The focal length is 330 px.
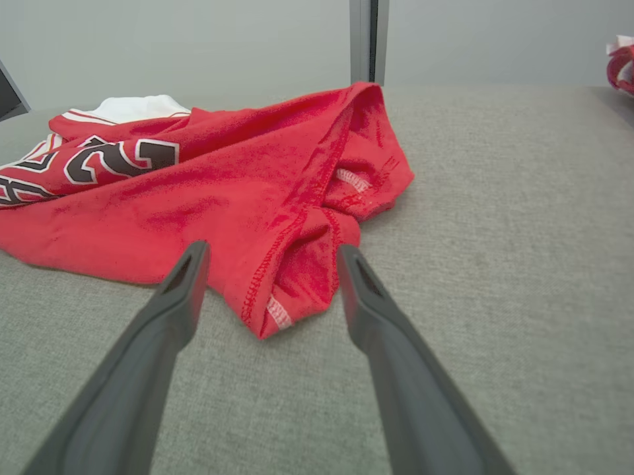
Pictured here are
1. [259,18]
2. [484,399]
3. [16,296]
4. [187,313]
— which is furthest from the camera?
[259,18]

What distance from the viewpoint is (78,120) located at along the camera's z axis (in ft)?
0.999

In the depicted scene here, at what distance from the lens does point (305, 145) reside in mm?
190

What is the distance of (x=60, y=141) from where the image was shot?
0.296 meters

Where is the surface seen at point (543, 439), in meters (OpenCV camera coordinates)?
(0.078, 0.070, 0.118)

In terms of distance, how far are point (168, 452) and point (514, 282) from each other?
167 millimetres

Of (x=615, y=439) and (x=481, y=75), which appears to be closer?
(x=615, y=439)

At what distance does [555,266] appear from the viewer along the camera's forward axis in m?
0.165

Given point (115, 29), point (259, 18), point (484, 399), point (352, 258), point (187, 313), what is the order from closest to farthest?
1. point (187, 313)
2. point (352, 258)
3. point (484, 399)
4. point (259, 18)
5. point (115, 29)

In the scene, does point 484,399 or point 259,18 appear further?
point 259,18

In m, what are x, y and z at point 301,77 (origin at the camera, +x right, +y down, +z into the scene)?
(-0.034, -0.337, 0.668)

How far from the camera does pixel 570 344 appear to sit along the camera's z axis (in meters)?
0.139

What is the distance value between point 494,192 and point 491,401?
12.4 cm

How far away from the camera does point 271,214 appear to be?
17.2 centimetres

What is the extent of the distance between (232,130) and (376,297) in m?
0.165

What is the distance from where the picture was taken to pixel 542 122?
27.0cm

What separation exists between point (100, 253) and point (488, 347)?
20.6 centimetres

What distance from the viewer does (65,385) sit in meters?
0.137

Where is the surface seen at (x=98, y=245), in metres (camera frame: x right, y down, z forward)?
(-0.133, 0.005, 0.180)

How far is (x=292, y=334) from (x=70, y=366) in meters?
0.112

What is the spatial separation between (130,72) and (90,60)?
119 mm

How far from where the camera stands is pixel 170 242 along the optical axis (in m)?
0.181

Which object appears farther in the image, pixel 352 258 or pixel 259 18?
pixel 259 18
